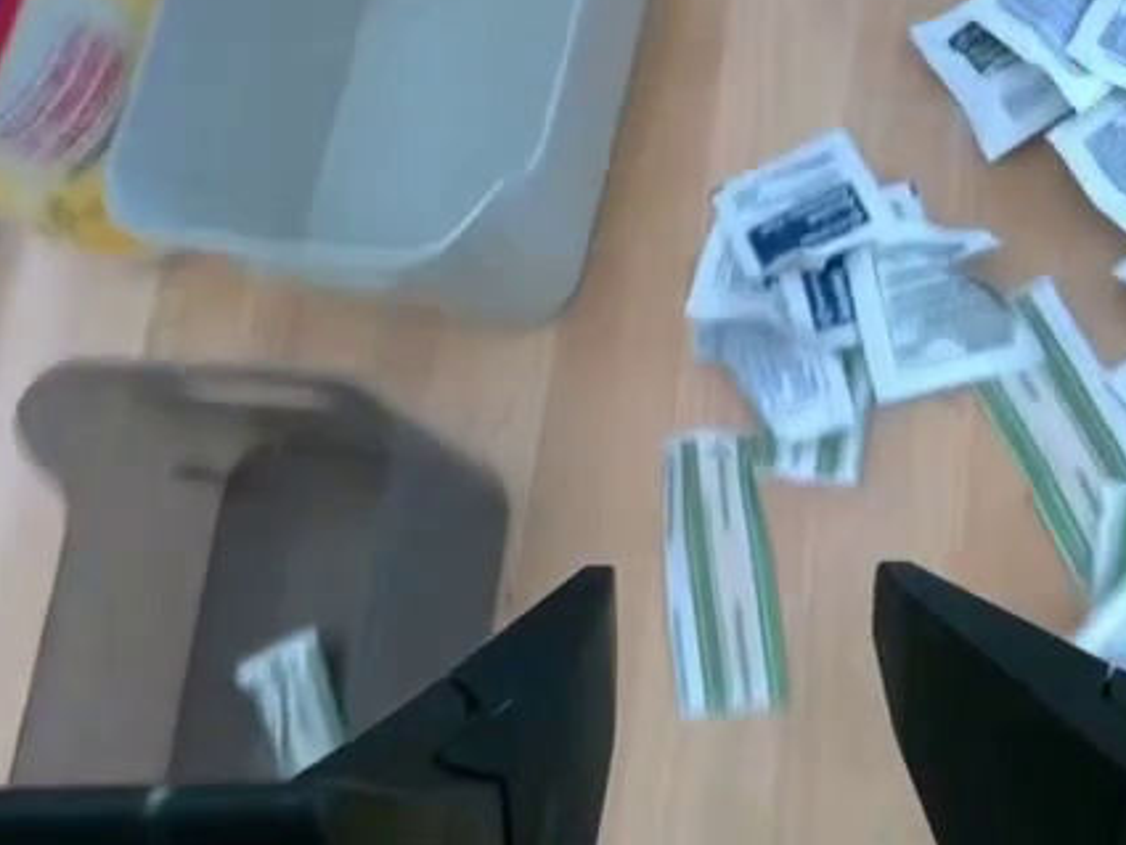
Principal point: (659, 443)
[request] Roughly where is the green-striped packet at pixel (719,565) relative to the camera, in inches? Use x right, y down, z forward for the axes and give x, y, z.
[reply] (0.7, 1.5, 10.5)
